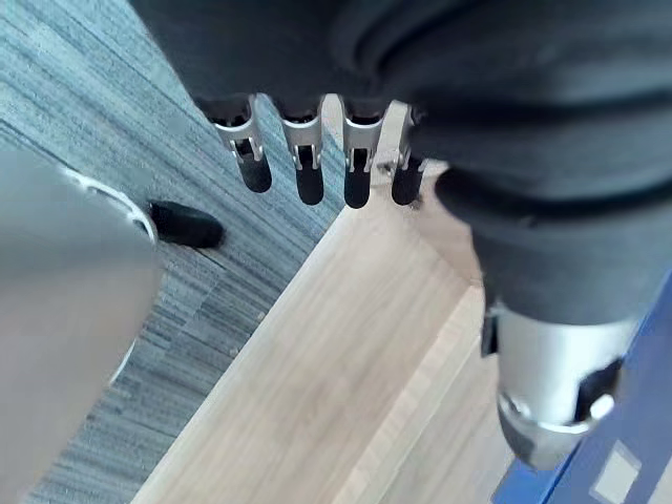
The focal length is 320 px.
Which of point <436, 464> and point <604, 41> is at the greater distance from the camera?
point <436, 464>
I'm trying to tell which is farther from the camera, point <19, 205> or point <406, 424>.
point <406, 424>
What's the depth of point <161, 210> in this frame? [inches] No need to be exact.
21
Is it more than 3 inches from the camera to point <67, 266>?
yes
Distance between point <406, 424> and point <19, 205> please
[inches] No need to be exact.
28
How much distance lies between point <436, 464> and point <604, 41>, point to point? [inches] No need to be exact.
11
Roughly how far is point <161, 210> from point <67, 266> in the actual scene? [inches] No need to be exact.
18
